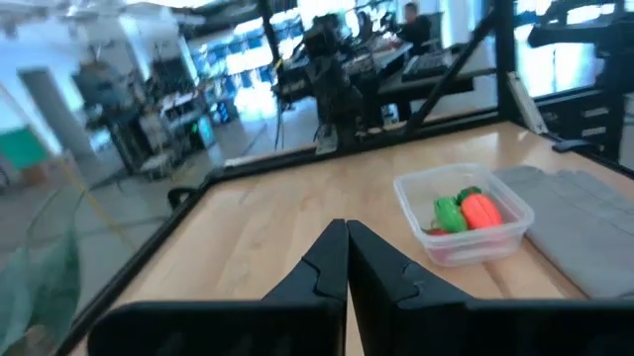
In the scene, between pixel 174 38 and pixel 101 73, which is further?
pixel 174 38

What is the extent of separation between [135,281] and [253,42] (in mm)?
4567

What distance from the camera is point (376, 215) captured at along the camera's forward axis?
49.9 centimetres

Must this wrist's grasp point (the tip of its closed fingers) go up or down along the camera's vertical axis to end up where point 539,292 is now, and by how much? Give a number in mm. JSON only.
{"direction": "down", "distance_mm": 87}

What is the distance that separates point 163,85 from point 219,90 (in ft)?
2.39

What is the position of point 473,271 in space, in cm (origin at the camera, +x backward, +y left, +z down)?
(-34.5, -16.6, 9.8)

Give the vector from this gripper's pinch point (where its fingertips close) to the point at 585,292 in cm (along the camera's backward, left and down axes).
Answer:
(-17.2, -22.6, 8.0)

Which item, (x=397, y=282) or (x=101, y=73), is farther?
(x=101, y=73)

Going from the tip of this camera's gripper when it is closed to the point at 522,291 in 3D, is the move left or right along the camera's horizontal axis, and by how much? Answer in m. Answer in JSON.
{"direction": "right", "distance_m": 0.187}

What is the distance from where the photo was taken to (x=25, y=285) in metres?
0.17

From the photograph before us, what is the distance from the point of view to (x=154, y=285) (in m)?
0.47

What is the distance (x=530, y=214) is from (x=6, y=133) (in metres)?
4.95

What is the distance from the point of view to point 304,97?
0.60 meters

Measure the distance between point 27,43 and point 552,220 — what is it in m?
5.18

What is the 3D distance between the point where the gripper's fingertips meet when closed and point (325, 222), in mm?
410

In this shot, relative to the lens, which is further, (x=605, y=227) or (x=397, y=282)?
(x=605, y=227)

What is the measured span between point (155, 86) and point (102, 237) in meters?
2.34

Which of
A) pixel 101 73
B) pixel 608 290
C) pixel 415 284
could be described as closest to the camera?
pixel 415 284

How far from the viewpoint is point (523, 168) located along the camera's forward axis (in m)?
0.46

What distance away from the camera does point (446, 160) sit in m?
0.61

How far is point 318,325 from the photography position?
35 millimetres

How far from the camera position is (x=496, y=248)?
337mm

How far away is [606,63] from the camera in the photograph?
66.1 centimetres

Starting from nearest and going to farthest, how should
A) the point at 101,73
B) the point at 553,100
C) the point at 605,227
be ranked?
the point at 605,227 < the point at 553,100 < the point at 101,73

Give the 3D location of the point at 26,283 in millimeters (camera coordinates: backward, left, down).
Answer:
(-172, 159, 55)

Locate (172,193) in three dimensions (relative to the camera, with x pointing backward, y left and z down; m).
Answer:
(-0.735, 0.337, 0.028)

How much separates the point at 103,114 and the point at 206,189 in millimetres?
3938
